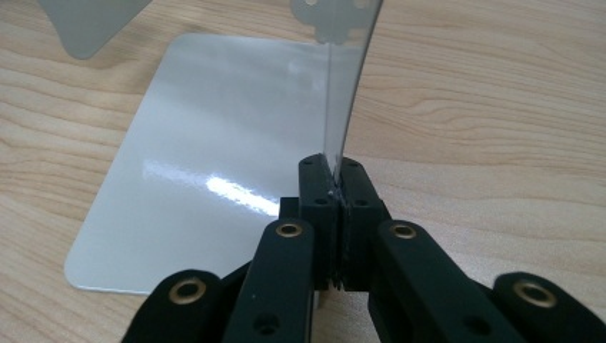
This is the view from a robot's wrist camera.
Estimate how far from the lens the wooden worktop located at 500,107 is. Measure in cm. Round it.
15 cm
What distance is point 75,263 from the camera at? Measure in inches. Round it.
4 in
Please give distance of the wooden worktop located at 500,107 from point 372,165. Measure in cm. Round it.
8 cm
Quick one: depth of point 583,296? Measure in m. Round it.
0.10 m
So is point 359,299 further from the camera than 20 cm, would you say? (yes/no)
no
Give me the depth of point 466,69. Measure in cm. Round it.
17 cm
